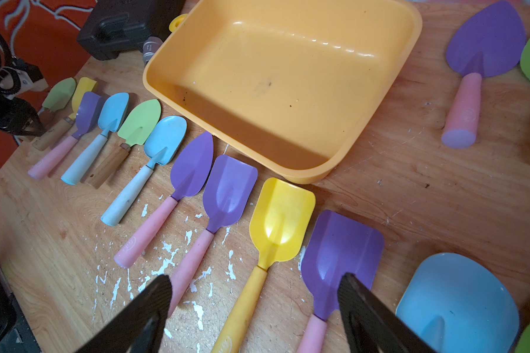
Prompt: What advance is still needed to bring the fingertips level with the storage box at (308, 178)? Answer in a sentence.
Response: The fingertips would draw level with the storage box at (308, 178) after a forward move of 4.5 in.

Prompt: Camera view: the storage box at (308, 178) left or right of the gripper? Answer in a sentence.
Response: The side of the gripper that the storage box at (308, 178) is on is the right.

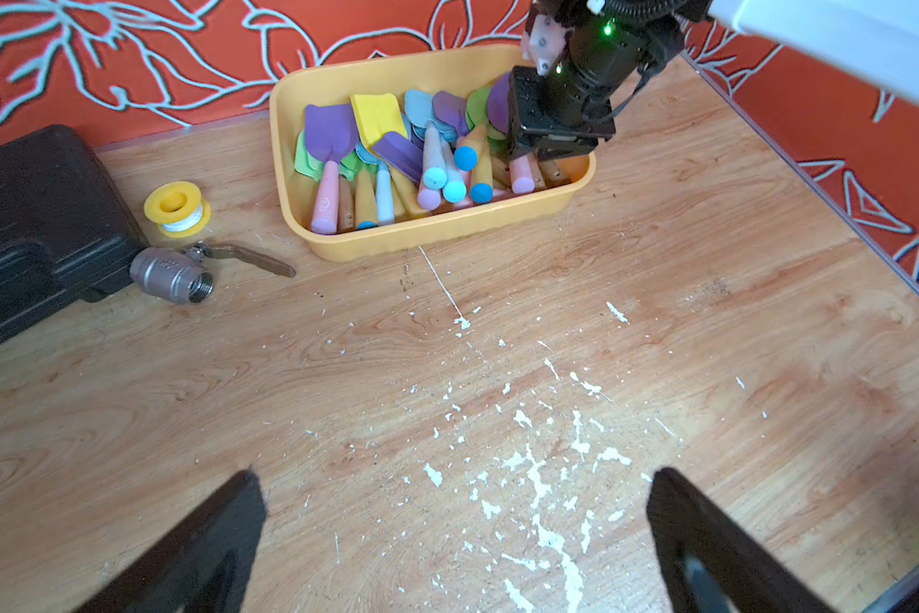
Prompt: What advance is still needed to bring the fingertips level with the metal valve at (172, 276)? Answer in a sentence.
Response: The fingertips would draw level with the metal valve at (172, 276) after a forward move of 10.9 in.

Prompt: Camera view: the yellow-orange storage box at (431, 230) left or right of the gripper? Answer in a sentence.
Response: The side of the gripper that the yellow-orange storage box at (431, 230) is on is the left.

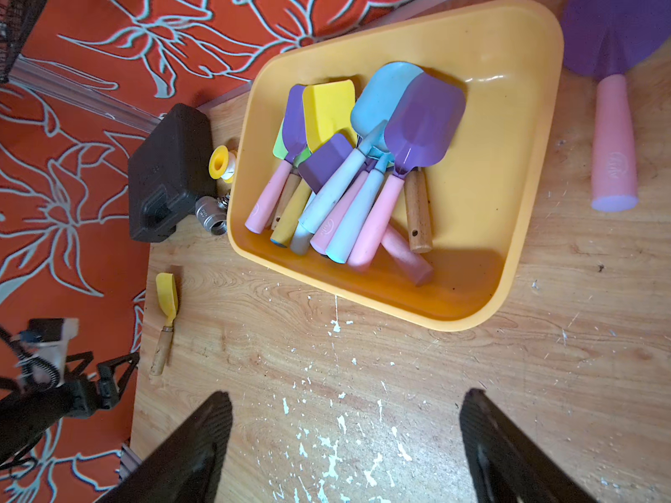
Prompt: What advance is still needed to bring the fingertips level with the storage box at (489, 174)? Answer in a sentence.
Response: The fingertips would draw level with the storage box at (489, 174) after a forward move of 8.5 in.

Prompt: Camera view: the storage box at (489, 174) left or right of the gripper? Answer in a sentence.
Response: The side of the gripper that the storage box at (489, 174) is on is the right.

